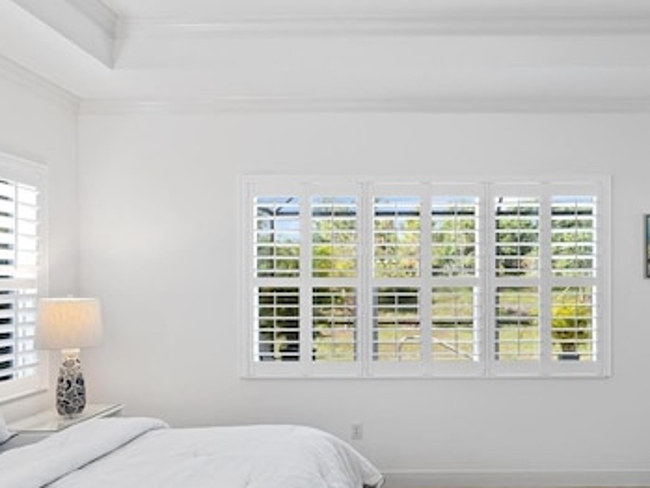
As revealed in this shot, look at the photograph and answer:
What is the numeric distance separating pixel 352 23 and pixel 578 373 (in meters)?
2.67

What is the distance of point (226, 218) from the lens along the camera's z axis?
14.4 feet

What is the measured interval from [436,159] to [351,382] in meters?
1.64

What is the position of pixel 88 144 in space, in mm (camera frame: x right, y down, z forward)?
(-1576, -669, 4539)

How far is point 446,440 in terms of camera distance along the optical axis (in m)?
4.06

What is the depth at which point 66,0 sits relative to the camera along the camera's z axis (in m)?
3.41

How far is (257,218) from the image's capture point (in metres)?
4.36

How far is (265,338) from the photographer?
4311 mm

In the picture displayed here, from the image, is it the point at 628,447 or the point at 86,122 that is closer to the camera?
the point at 628,447

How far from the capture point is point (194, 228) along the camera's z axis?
14.4 feet

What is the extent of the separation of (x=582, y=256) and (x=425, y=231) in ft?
3.58

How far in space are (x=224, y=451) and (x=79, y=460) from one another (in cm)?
53

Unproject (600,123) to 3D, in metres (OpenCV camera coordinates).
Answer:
(1.89, -0.83, 4.00)

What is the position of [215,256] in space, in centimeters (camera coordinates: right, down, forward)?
(-73, 9, 437)

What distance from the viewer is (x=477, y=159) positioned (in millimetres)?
4136

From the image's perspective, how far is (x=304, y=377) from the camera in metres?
4.23

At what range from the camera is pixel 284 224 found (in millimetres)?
4329

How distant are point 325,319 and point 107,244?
157 centimetres

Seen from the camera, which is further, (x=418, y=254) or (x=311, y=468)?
(x=418, y=254)

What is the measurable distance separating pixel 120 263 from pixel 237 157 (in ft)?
3.54

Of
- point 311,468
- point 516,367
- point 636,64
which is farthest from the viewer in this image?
point 516,367

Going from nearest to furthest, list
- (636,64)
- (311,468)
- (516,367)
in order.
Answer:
(311,468)
(636,64)
(516,367)
